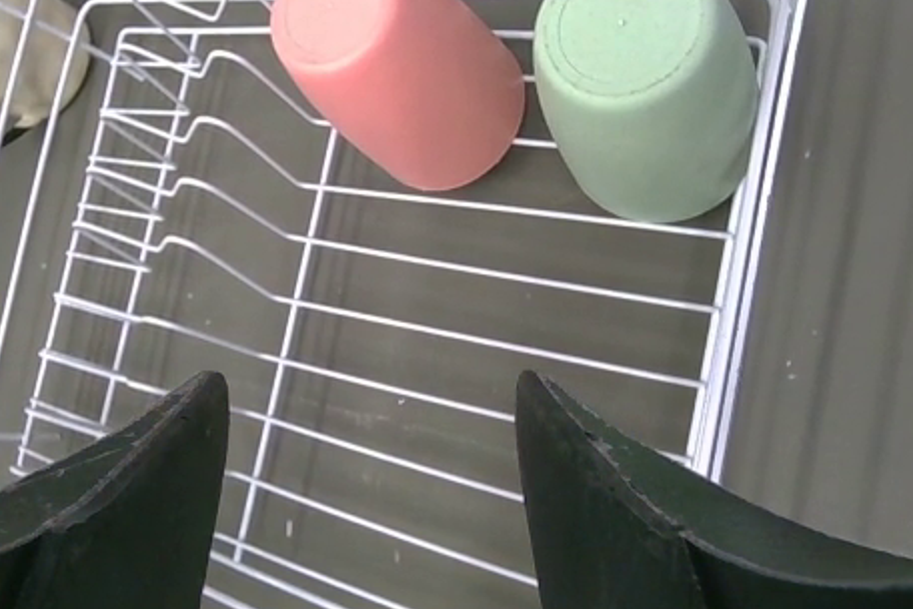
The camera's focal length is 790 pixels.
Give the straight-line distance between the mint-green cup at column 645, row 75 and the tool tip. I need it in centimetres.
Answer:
13.1 cm.
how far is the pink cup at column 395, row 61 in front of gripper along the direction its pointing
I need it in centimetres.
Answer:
About 15.3 cm, forward only.
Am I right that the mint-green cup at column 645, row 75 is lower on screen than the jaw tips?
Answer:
No.
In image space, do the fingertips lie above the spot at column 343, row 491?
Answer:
Yes.
